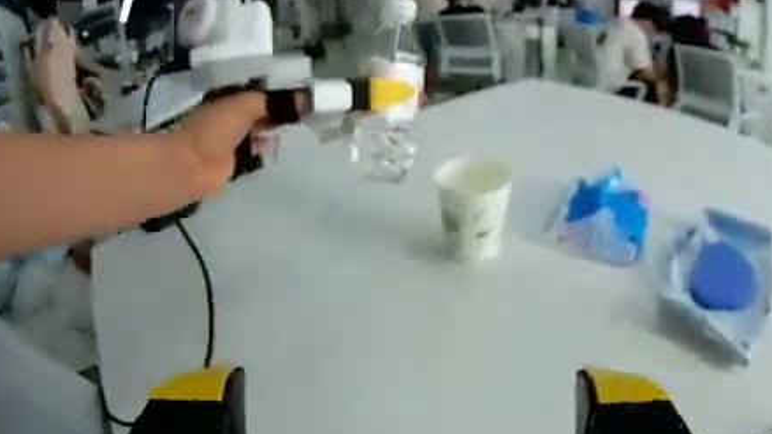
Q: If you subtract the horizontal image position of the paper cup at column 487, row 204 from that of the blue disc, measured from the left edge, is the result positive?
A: Yes.
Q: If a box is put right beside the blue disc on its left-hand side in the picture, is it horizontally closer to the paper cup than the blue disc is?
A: Yes.
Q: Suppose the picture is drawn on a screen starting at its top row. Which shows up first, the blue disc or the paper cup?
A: The paper cup.
